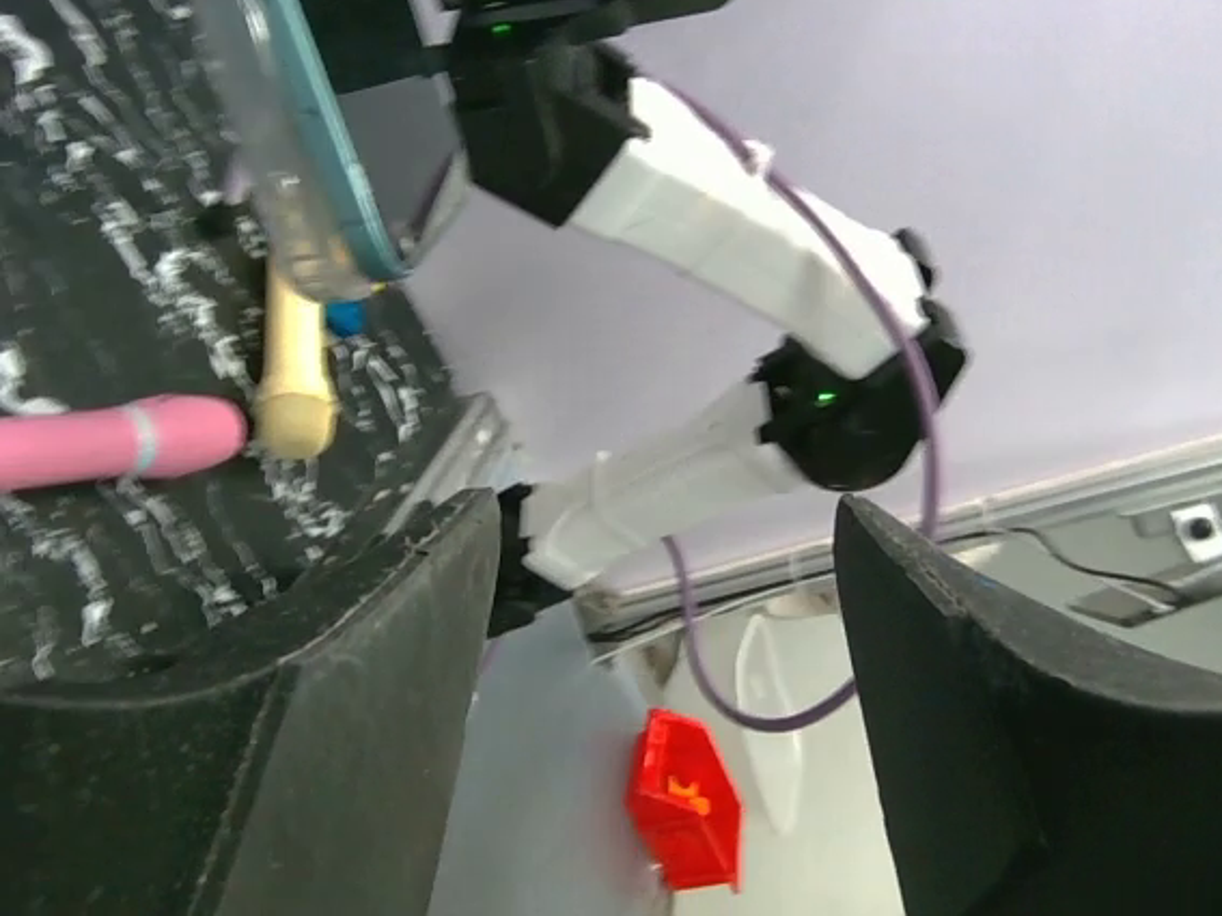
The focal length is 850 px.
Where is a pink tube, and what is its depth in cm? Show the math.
Position in the image: (160, 436)
Edge pixels: (119, 407), (125, 474)
Size in the image = √((125 - 119)² + (474 - 407)²) = 67 px
True size ≈ 3.4 cm
Distance from the camera = focal length · true size / size in the image = 850 · 3.4 / 67 = 43.1 cm
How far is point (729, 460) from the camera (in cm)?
50.1
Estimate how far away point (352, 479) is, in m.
0.64
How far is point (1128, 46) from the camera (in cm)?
66.0
